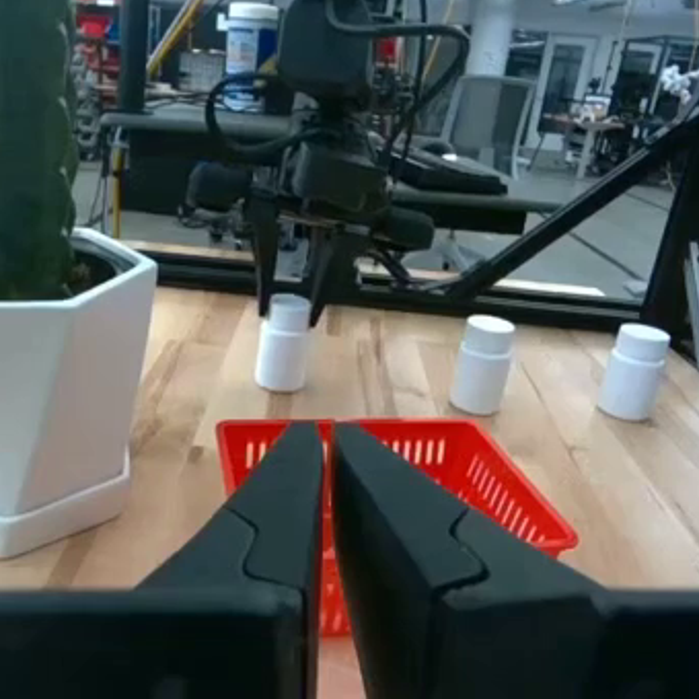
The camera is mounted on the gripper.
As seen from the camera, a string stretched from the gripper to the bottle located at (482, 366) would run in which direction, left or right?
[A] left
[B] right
B
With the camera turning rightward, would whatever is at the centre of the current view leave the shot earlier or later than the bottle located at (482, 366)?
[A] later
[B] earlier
B
